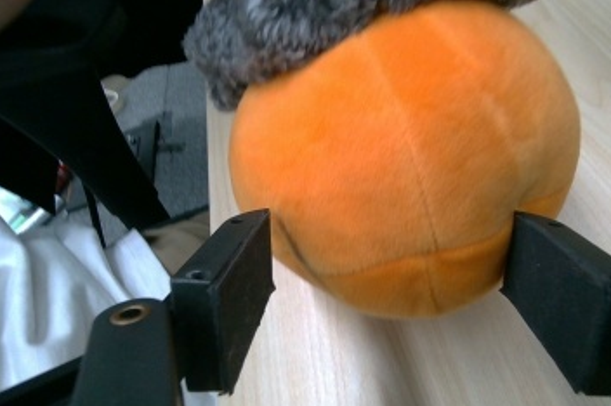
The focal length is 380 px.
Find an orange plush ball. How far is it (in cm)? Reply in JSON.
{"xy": [400, 172], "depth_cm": 9.8}
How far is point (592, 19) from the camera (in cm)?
25.4
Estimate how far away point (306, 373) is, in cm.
16.9
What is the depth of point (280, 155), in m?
0.111
